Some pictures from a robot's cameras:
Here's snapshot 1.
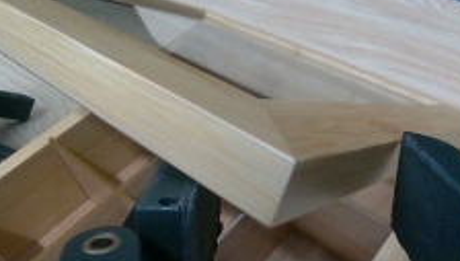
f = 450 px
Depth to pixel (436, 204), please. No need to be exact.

8cm

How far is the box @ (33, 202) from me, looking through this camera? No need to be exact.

31cm

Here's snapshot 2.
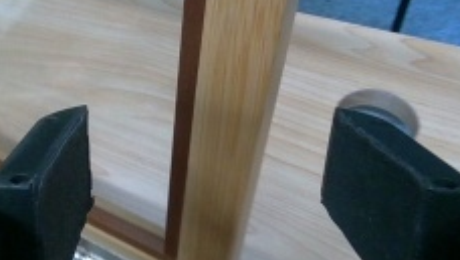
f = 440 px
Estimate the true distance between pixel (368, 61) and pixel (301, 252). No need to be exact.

15cm

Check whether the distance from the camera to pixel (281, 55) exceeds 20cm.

nope

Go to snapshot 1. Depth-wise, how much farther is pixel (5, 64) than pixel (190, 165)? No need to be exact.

41cm

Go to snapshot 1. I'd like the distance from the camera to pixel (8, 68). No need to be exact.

49cm

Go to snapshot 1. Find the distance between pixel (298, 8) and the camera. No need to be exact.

50cm

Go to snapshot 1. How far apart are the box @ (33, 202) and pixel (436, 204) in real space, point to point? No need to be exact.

28cm

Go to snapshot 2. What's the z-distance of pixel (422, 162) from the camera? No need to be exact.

8cm

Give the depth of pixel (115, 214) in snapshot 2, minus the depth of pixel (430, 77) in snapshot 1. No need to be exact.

-23cm

